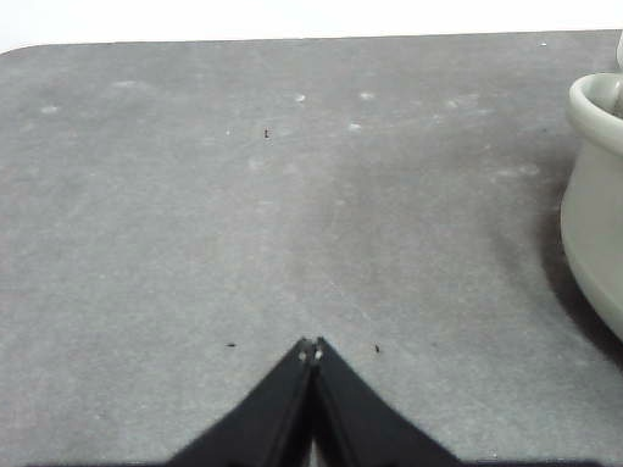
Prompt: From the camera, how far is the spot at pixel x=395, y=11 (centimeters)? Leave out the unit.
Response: 69.1

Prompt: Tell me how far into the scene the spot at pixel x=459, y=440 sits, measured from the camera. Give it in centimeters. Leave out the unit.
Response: 22.7

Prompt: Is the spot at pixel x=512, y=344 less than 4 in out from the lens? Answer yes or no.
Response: No.

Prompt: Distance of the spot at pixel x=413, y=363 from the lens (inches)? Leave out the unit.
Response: 10.2

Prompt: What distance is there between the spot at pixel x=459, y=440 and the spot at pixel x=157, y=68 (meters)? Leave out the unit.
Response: 0.529

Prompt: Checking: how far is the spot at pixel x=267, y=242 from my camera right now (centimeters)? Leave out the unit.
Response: 34.3

